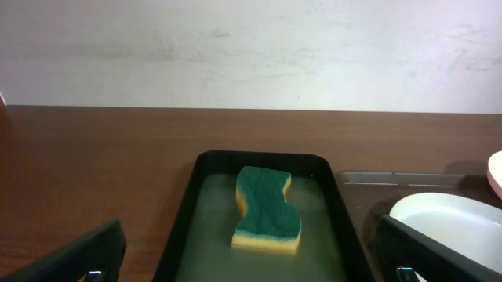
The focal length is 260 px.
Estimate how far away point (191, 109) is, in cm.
61.4
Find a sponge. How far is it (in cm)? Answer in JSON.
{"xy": [269, 227], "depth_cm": 26.7}
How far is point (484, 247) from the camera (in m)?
0.288
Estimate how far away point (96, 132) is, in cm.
49.6
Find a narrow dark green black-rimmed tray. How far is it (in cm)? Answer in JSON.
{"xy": [201, 258], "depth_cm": 26.2}
